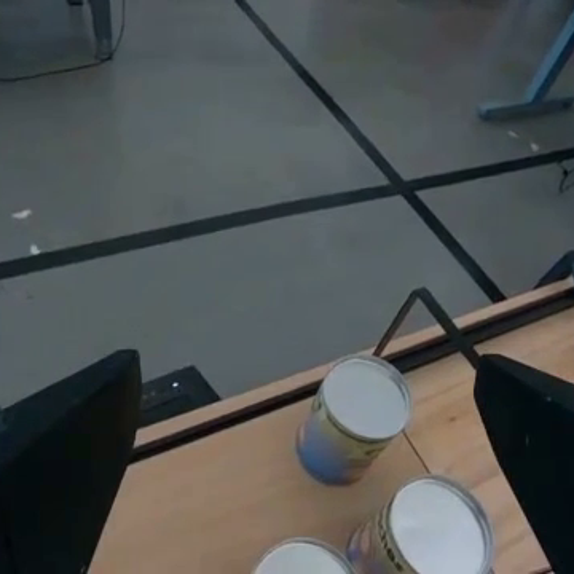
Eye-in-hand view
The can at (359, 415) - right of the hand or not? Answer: Yes
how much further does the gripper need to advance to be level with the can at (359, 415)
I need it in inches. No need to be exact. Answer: 9
